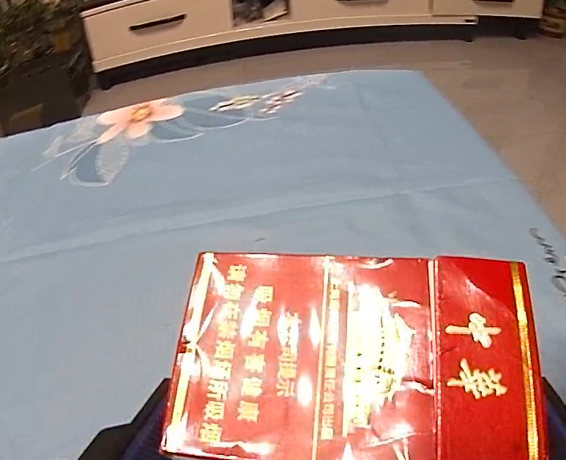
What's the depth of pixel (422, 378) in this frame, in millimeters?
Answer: Approximately 93 millimetres.
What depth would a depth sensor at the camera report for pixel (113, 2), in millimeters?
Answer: Approximately 1534 millimetres.
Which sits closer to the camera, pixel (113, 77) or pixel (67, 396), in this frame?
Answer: Pixel (67, 396).
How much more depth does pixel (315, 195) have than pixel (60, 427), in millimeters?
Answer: Approximately 130 millimetres.
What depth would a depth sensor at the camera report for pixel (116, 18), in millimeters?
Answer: Approximately 1574 millimetres.
